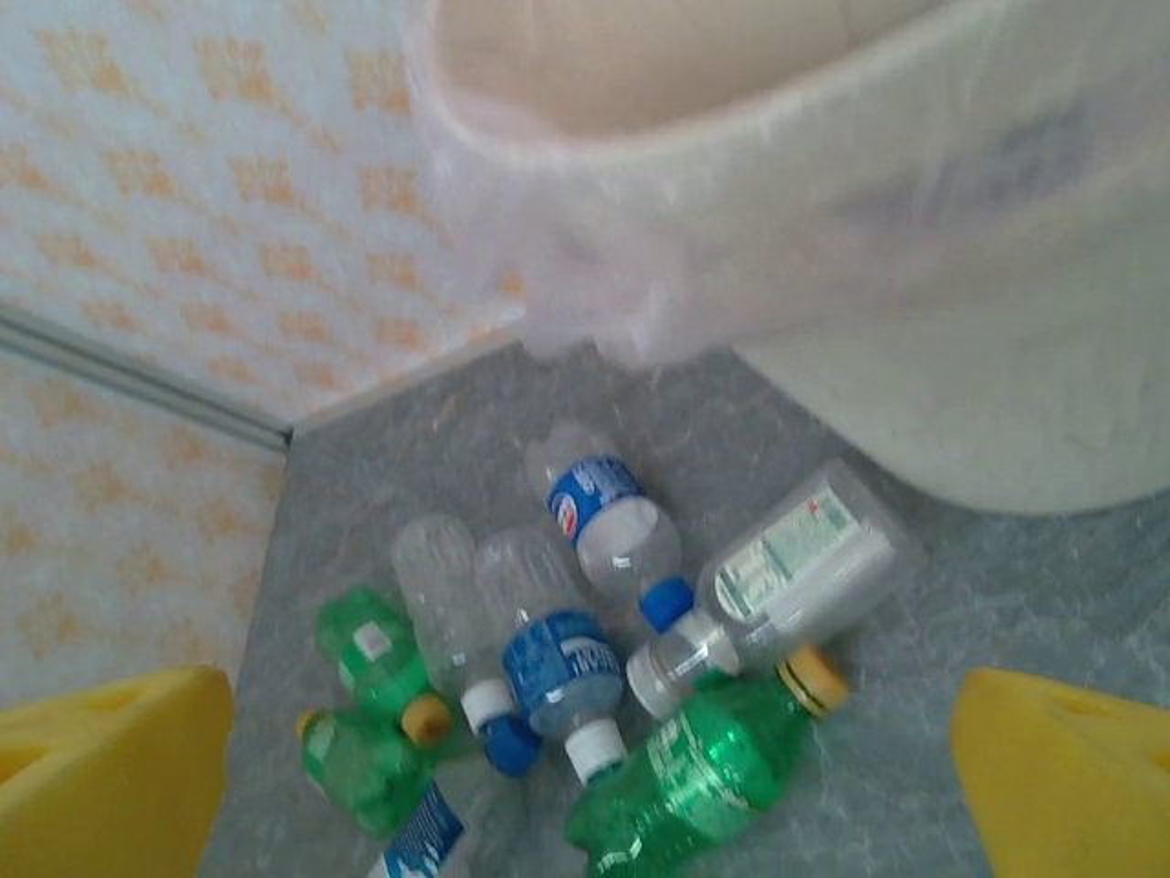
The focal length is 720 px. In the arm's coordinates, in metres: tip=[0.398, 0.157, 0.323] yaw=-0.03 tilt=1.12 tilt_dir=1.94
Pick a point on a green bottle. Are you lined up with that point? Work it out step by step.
Green bottle: pixel (704, 769)
Where the gripper would land if lowered vertically: (1041, 796)
Gap right in the picture: about -0.125 m
Gap up in the picture: about 0.013 m
Picture right, in the arm's axes = (cos(yaw), sin(yaw)) = (cos(-0.03), sin(-0.03)) = (1.000, -0.030)
Picture up, in the arm's axes = (-sin(yaw), cos(yaw)) = (0.030, 1.000)
Move = gap right * picture right + gap up * picture up = -0.125 * (1.000, -0.030) + 0.013 * (0.030, 1.000) = (-0.125, 0.017) m
Target = tip + move = (0.398, 0.157) + (-0.125, 0.017) = (0.273, 0.174) m
Length of the move = sqrt((-0.125)^2 + 0.017^2) = 0.126 m
Lined up (within 0.02 m)? 0.126 >= 0.02, so no
